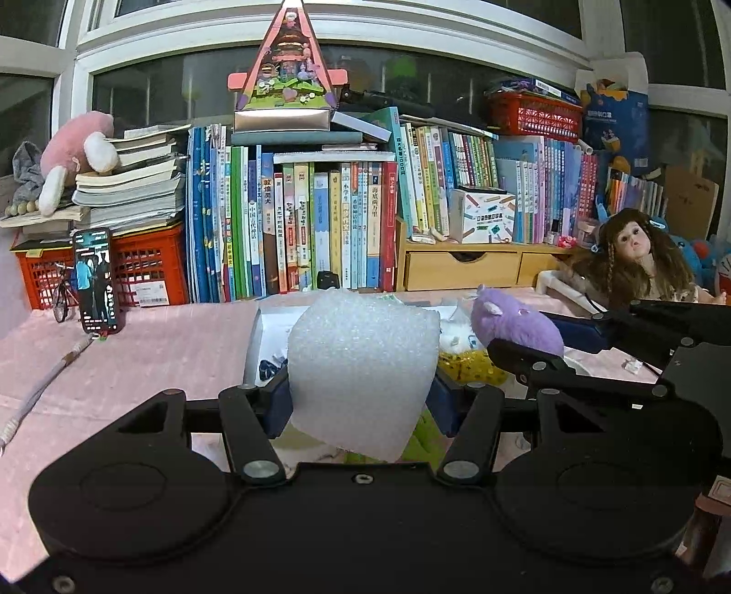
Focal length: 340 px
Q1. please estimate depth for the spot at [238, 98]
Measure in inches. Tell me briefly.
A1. The range from the camera to the spot at [238, 98] is 20.0 in.

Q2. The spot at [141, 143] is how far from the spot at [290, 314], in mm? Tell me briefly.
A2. Between the spot at [290, 314] and the spot at [141, 143], the distance is 370 mm.

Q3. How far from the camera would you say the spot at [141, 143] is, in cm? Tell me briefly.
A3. The camera sees the spot at [141, 143] at a depth of 42.6 cm.

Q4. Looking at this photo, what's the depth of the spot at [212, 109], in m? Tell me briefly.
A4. The depth of the spot at [212, 109] is 0.674 m.

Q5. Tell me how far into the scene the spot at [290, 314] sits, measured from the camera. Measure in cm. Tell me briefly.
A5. Looking through the camera, the spot at [290, 314] is about 46.8 cm away.

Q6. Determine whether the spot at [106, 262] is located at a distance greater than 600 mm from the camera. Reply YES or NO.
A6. NO

